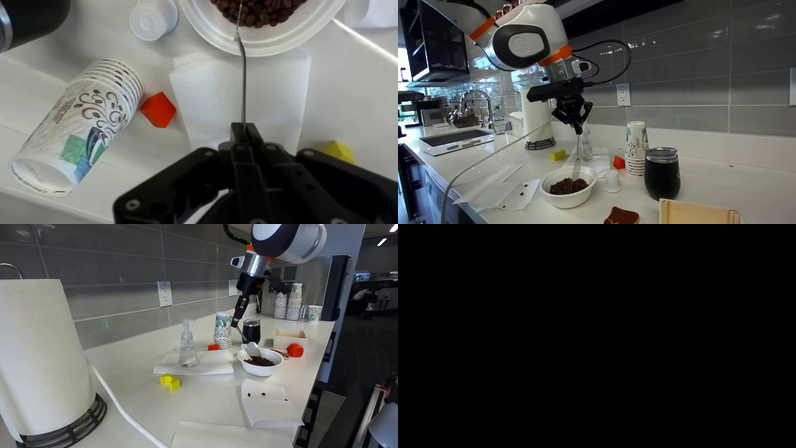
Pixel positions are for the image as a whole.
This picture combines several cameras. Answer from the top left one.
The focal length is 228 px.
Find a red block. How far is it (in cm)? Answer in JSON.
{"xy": [157, 109], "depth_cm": 33.7}
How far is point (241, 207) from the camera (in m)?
0.075
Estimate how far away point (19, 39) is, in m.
0.213
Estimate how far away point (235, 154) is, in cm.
12.1
